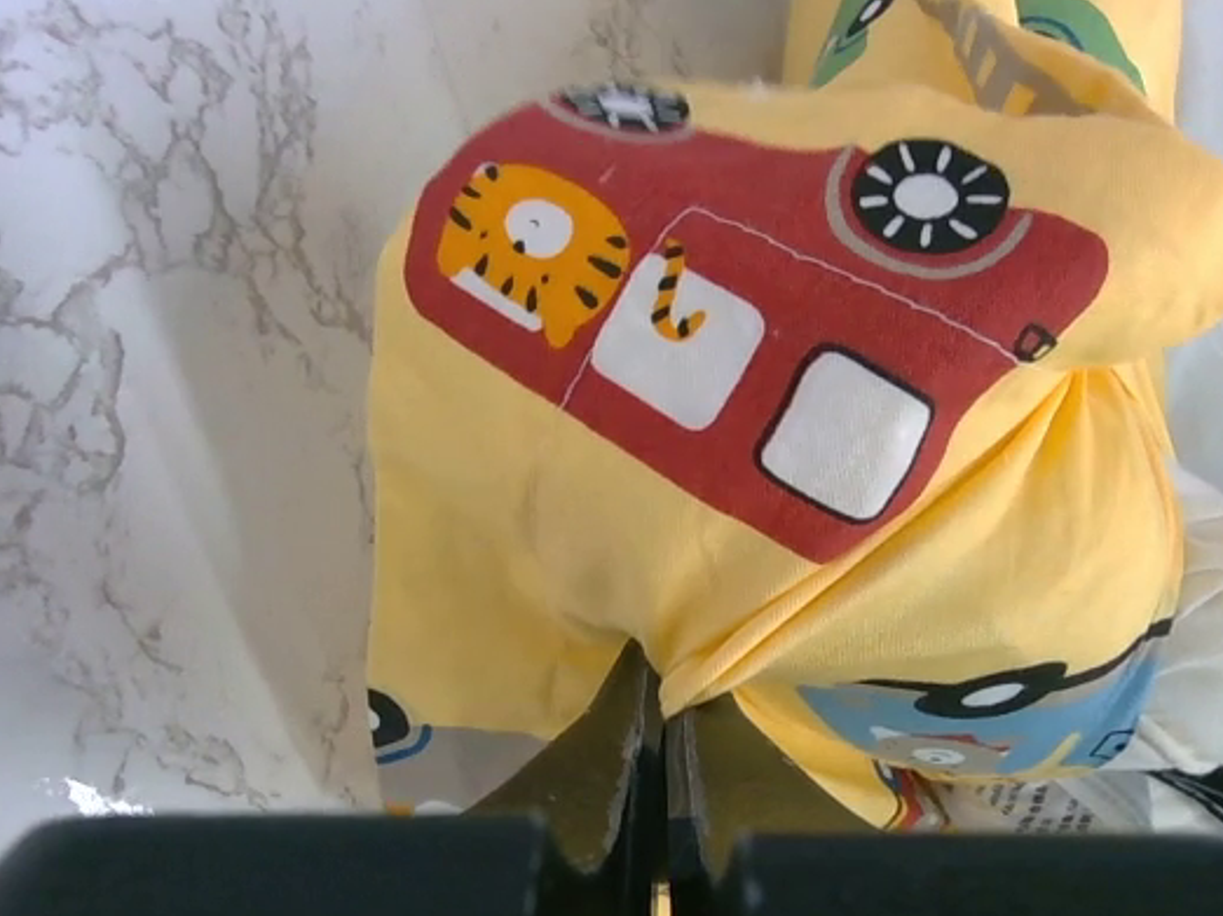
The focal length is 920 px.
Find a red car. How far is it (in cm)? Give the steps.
Pixel: (781, 324)
Edge pixels: (625, 448), (819, 152)
Span in the image = √((819 − 625)² + (448 − 152)²) = 354 px
Real span ≈ 4.9 cm
Distance from the camera = focal length × real span / span in the image = 920 × 4.9 / 354 = 12.7 cm
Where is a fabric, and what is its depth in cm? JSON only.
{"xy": [764, 383], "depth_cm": 12.1}
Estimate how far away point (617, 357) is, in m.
0.13
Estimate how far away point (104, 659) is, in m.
0.18
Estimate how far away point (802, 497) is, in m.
0.12
